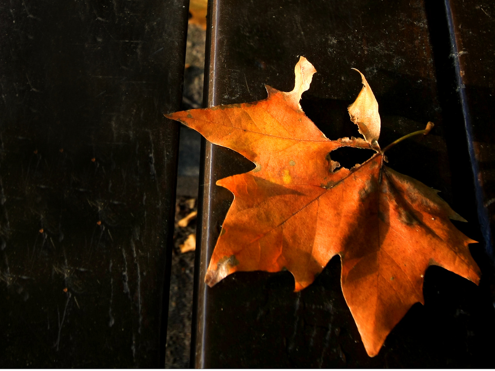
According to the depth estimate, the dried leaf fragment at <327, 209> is twenty-four centimetres from the camera.
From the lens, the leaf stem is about twenty-six centimetres away.
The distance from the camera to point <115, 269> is twenty-five centimetres.
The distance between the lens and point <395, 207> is twenty-four centimetres.
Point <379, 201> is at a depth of twenty-five centimetres.
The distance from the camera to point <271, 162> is twenty-five centimetres.
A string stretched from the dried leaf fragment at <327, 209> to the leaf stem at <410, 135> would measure six centimetres.
